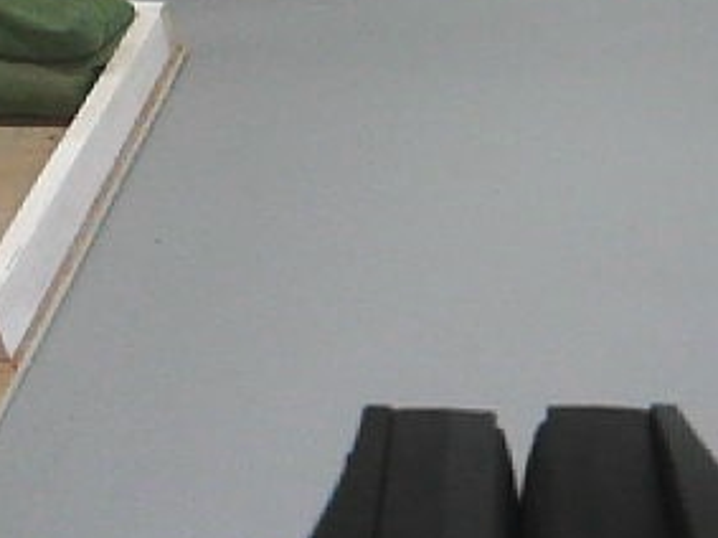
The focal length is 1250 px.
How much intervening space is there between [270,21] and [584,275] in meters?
0.780

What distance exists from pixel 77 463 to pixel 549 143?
0.733m

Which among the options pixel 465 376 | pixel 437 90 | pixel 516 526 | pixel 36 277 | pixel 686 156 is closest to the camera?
pixel 516 526

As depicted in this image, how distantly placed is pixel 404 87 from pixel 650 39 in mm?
390

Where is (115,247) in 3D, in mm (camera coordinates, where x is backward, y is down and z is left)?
(-1618, -29, 298)

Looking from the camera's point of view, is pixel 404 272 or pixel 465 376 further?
pixel 404 272

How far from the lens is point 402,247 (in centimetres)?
156.1

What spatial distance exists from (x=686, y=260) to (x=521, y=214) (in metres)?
0.220

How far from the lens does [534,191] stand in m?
1.617

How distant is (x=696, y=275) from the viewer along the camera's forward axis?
1466mm

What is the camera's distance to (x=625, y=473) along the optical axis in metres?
0.122

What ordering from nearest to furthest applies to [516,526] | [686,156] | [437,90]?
[516,526] → [686,156] → [437,90]

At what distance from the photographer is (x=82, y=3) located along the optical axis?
69.28 inches

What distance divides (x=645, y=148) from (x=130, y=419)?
748mm

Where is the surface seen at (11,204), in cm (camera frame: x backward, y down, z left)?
(-168.1, -8.6, 43.7)

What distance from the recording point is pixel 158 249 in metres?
1.606

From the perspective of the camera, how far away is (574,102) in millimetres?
1762

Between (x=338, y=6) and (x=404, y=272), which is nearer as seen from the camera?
(x=404, y=272)

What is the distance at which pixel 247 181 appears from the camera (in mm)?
1697

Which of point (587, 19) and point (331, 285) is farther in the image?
point (587, 19)

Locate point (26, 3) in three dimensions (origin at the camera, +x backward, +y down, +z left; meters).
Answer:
(-1.734, -0.356, 0.439)

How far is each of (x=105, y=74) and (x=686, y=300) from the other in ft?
2.747

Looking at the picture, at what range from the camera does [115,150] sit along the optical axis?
1712mm
